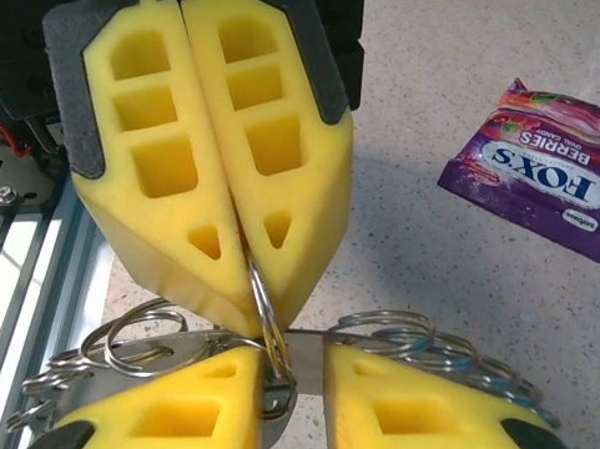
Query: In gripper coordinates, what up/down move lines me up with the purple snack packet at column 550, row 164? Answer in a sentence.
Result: The gripper's vertical error to the purple snack packet at column 550, row 164, expressed in its own frame, is 3.1 inches down.
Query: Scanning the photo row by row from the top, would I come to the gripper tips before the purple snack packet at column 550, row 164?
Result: No.
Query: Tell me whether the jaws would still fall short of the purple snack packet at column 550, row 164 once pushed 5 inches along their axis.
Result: Yes.
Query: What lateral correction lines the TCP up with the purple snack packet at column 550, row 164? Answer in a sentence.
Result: The lateral offset of the purple snack packet at column 550, row 164 from the gripper fingertips is 8.0 inches to the right.
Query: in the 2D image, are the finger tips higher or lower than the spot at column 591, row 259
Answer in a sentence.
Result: In the 2D image, the finger tips appear lower than the spot at column 591, row 259.
